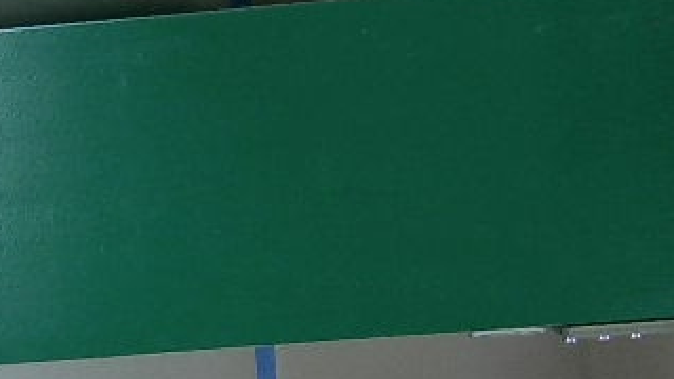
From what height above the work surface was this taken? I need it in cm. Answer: about 49.6 cm
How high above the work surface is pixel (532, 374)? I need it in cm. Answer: about 0.0 cm
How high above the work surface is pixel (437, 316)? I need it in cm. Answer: about 7.1 cm
